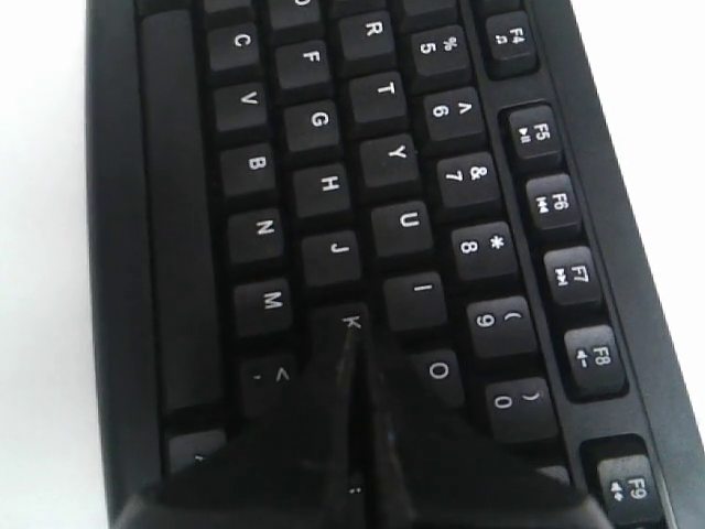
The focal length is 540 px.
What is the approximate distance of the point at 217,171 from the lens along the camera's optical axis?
0.150 meters

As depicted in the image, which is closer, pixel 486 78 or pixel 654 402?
pixel 654 402

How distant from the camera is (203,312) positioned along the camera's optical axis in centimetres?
14.0

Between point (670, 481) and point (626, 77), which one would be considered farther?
point (626, 77)

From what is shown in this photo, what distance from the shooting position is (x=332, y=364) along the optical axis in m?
0.096

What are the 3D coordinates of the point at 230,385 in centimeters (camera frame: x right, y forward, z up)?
(-3.0, 13.6, -3.5)

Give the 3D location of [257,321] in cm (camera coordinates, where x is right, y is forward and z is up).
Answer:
(-2.4, 13.7, -2.0)

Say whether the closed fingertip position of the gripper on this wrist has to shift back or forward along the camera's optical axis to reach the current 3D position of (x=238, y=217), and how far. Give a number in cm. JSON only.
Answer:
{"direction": "forward", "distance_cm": 2.5}

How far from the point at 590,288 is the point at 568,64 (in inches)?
2.41

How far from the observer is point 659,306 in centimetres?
13.0

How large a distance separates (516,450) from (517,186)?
64mm

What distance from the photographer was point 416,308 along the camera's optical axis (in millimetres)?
133

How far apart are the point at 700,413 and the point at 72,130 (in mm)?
197

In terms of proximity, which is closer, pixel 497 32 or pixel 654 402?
pixel 654 402

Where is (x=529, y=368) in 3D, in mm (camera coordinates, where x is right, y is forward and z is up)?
(42, 129, -30)

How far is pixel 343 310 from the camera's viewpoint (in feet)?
0.444

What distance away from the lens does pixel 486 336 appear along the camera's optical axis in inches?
5.13

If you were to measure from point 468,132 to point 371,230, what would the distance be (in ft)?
0.120

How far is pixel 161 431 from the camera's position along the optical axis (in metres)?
0.136

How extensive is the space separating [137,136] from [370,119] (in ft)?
0.222

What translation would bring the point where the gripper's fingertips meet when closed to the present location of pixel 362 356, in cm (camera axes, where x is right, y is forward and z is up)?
(0.1, -2.0, 1.3)

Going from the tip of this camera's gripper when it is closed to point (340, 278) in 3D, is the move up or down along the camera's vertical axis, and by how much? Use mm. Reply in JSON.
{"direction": "up", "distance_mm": 25}

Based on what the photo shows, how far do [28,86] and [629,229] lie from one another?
188mm

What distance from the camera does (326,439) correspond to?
0.071 m

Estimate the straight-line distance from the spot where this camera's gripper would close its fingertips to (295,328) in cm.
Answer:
2.5
